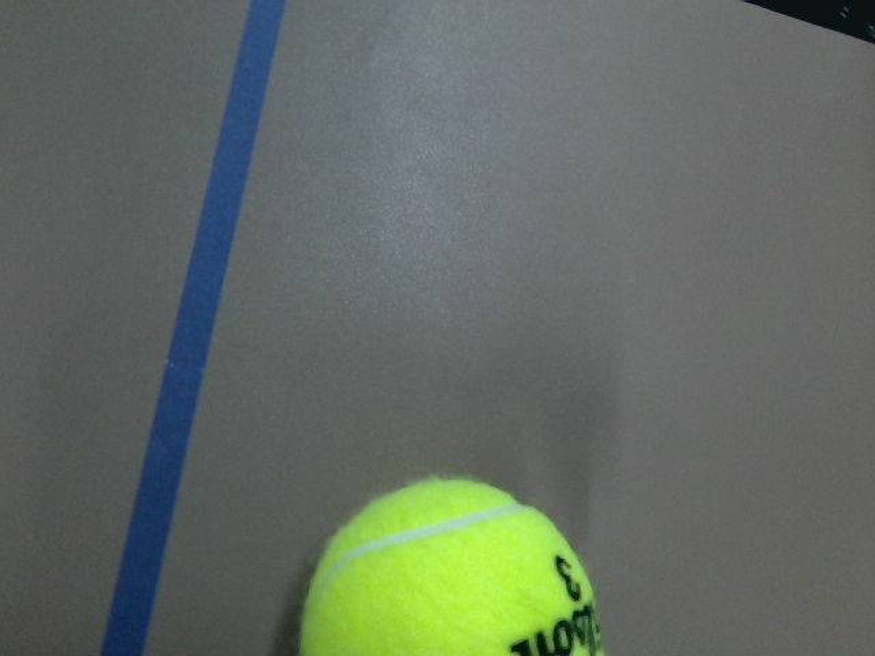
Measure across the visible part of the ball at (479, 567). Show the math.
Physical size ≈ 6.1 cm
Edges: (316, 567), (581, 567)
Size in pixels = 581 - 316 = 265 px
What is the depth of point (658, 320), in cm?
21.7
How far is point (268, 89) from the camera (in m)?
0.198
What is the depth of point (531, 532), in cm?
14.1
